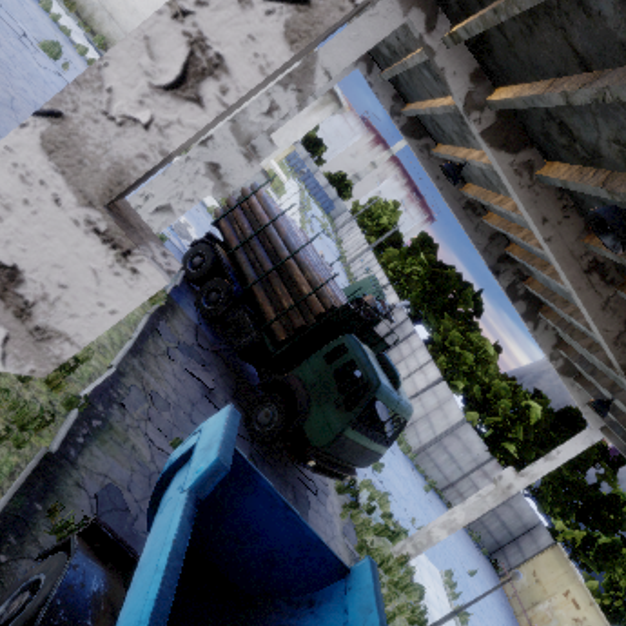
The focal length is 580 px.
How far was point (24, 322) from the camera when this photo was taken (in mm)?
2400

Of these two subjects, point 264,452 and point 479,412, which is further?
point 479,412

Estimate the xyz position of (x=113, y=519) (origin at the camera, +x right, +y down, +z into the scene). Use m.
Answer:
(-2.94, 3.08, 8.81)

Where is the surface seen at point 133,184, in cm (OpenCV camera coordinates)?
(-68, -49, 228)

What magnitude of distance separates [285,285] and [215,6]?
14301mm

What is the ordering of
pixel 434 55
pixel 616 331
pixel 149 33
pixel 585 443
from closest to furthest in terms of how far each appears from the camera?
pixel 149 33, pixel 434 55, pixel 616 331, pixel 585 443

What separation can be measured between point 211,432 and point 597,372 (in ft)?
38.6

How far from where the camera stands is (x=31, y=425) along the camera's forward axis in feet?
27.6

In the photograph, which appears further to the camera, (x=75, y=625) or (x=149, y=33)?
(x=75, y=625)

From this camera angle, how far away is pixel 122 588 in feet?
20.1

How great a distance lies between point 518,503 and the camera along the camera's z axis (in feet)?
107

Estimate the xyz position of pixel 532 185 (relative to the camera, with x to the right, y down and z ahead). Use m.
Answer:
(3.18, -1.83, 8.18)

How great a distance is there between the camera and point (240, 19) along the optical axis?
2.07 metres

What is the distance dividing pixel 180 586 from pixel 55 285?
4.98m

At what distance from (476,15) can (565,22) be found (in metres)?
1.53

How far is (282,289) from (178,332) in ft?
9.70

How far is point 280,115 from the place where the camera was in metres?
7.85

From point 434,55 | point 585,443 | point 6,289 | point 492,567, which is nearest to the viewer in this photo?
point 6,289

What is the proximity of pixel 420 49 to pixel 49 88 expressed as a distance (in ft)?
45.7

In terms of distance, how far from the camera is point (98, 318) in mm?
2401

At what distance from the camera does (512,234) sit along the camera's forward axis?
13.0m

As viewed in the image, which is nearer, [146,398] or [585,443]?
[146,398]

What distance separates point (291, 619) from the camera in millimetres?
6877
